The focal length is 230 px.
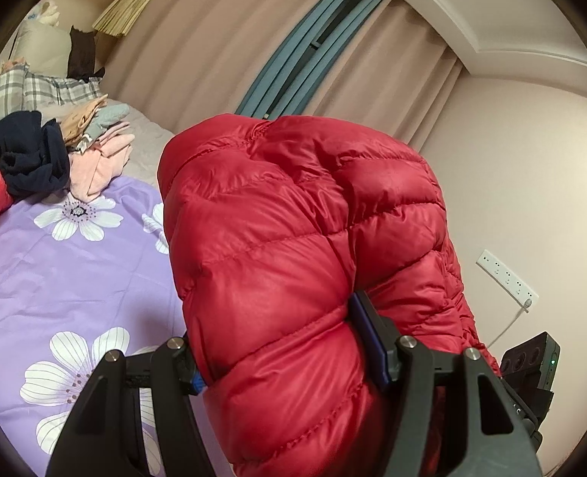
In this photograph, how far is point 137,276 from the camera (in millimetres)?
380

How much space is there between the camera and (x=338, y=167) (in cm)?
13.0

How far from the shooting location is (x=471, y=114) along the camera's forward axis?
3.669 ft

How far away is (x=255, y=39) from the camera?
0.960m

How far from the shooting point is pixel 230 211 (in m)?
0.102

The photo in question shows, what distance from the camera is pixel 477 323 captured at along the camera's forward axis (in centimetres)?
78.8

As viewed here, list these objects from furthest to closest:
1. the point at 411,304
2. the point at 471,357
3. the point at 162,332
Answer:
the point at 162,332 > the point at 411,304 > the point at 471,357

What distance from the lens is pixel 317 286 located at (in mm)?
99

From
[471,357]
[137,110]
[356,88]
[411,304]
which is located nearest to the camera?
[471,357]

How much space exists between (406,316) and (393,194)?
67 millimetres

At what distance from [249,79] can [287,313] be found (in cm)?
137.5

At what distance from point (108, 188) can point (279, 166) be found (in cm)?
63.8

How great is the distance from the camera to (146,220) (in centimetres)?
50.3

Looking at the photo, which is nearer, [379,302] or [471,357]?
[471,357]

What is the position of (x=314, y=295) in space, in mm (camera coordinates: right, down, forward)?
(9, 24, 97)

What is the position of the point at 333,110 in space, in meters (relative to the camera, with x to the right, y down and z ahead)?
(0.242, -0.775, 1.252)

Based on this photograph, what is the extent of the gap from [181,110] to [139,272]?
1.103 metres

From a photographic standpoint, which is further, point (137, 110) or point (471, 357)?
point (137, 110)

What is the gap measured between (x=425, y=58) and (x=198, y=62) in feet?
5.078

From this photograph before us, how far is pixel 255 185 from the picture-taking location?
0.114 meters

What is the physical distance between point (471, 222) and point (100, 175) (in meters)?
1.580

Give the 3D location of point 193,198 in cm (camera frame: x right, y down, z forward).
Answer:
(-5.0, -2.0, 10.8)

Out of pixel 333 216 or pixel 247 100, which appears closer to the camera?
pixel 333 216
